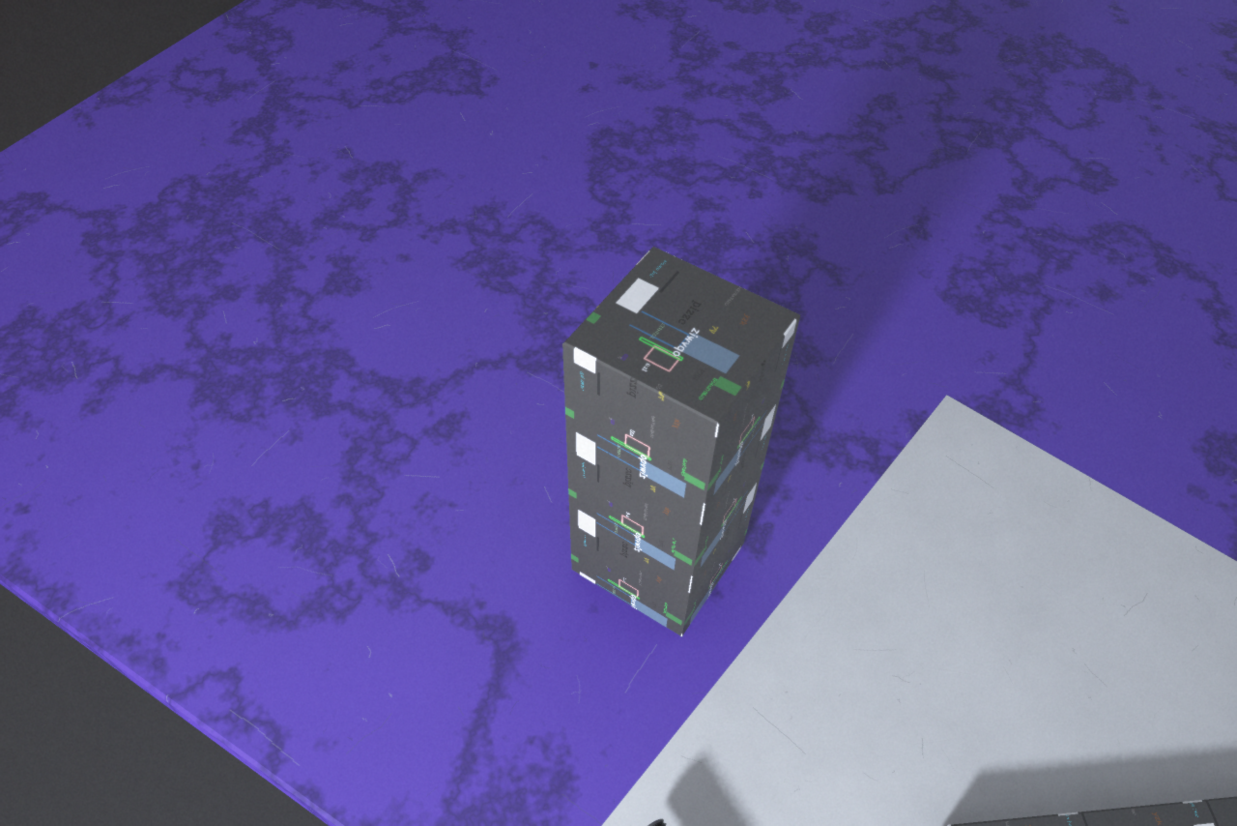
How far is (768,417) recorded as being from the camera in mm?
451

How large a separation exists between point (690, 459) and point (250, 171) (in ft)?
1.703

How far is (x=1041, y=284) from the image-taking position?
697 mm

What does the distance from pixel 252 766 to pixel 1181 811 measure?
455 millimetres

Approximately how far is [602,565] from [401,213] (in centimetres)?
34.8

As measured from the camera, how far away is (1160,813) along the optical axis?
456 millimetres

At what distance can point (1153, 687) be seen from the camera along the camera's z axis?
20.31 inches

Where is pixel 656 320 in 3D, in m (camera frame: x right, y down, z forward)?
(0.016, -0.038, 0.403)

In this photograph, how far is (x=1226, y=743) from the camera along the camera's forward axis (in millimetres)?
498

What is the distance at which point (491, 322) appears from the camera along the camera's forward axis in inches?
26.15

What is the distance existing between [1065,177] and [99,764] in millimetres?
1362

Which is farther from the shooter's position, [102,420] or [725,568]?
[102,420]

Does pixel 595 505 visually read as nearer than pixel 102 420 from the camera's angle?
Yes

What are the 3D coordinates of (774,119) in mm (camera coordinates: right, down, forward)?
(131, -245, 808)

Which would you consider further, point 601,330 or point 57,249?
point 57,249

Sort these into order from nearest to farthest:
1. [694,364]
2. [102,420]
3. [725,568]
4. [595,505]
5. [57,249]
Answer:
1. [694,364]
2. [595,505]
3. [725,568]
4. [102,420]
5. [57,249]

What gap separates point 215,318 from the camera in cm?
66.1

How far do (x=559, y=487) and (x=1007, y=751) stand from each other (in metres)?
0.282

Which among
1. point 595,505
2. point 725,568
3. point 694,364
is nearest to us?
point 694,364

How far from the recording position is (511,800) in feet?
1.558

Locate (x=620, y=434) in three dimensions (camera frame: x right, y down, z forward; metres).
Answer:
(0.001, 0.009, 0.418)

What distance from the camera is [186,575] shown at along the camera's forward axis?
544 mm

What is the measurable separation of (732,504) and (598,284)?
264 millimetres
